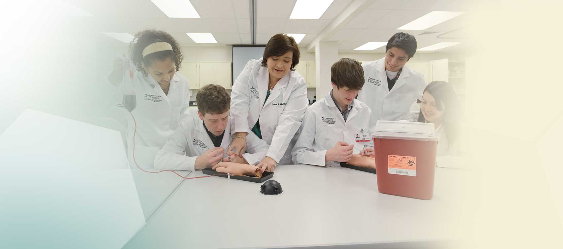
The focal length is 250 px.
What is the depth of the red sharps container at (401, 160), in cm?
87.2
